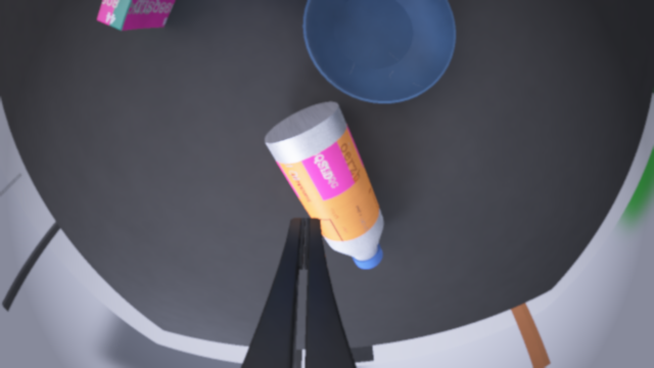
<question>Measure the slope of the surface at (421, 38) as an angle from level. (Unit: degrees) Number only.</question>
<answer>38</answer>
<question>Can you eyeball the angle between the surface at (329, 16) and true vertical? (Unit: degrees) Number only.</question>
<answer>54</answer>
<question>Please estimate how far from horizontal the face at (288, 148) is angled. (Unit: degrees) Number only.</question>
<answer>17</answer>
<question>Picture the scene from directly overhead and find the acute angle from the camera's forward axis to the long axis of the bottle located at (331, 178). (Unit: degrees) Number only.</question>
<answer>22</answer>
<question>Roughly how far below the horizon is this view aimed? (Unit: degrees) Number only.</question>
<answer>55</answer>
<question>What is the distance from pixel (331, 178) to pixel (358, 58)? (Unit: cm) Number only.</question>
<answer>9</answer>
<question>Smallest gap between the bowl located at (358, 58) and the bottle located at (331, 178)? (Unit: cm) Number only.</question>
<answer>1</answer>
